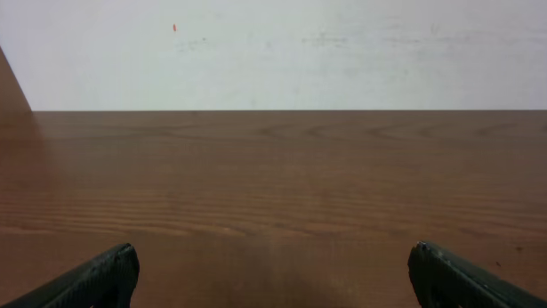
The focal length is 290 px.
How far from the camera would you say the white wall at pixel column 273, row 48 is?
21.1 inches
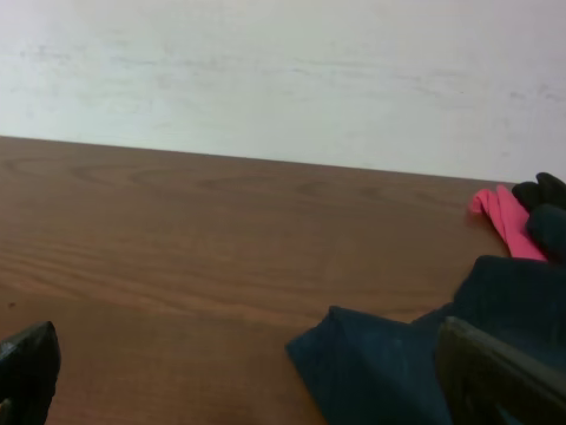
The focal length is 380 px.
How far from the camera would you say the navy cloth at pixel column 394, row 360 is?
10.8 inches
